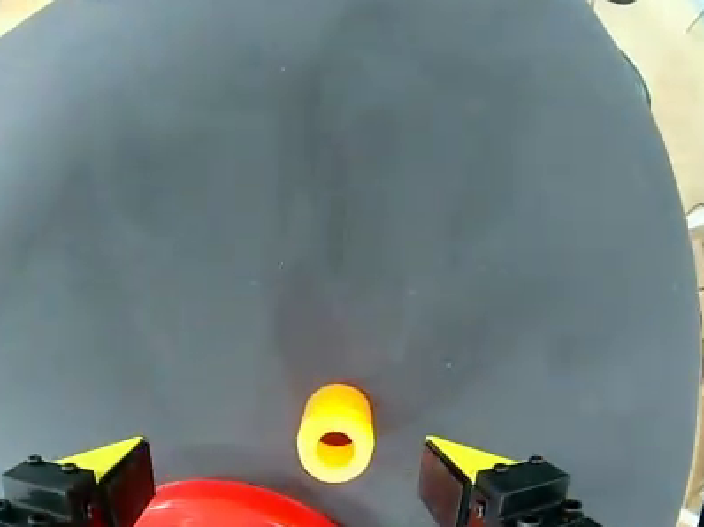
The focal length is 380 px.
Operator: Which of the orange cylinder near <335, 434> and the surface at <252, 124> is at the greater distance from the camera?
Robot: The surface at <252, 124> is further.
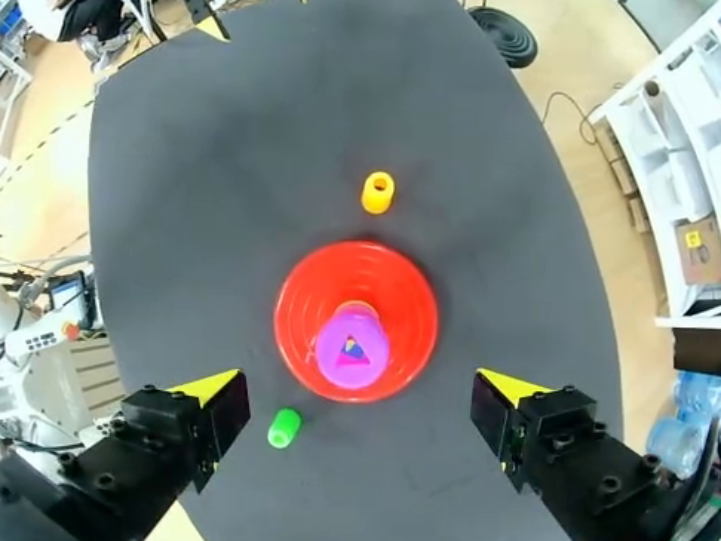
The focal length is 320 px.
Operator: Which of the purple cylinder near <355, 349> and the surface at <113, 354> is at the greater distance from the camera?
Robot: The surface at <113, 354> is further.
